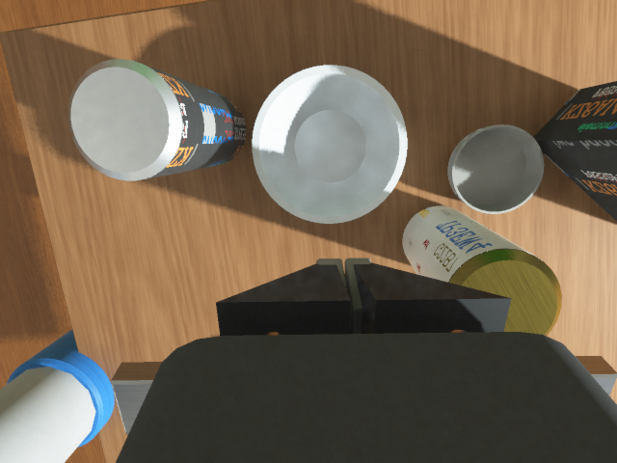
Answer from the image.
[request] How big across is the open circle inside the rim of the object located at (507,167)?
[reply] Approx. 5.7 cm.
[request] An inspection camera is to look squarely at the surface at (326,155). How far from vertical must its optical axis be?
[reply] Approx. 0°.
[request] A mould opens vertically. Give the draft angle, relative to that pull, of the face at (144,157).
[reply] Approx. 90°.
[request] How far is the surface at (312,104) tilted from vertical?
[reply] Approx. 36°.
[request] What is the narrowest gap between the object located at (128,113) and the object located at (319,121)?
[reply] Approx. 1.5 cm.
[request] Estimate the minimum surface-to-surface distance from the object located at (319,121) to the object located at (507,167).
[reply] Approx. 4.0 cm.
